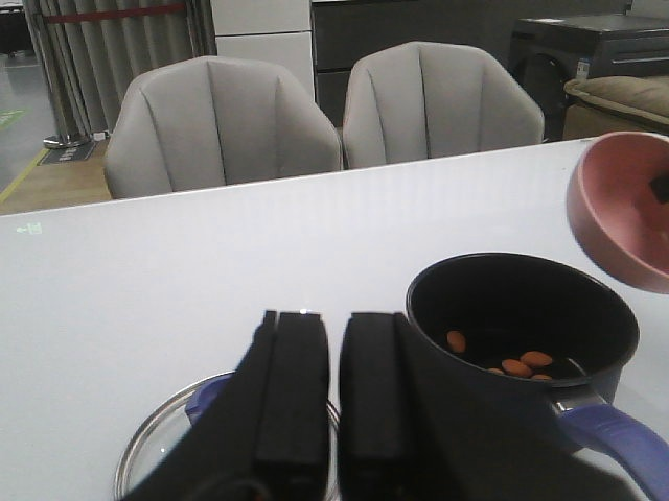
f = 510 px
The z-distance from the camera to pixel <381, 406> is 8.7 centimeters.
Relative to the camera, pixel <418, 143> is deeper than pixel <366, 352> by 118.1 centimeters.
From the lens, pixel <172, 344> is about 52.4 centimeters away.
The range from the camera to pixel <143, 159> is 106.3 centimeters.
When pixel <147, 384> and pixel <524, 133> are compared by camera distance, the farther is pixel <524, 133>.
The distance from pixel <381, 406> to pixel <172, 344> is 47.8 centimeters.
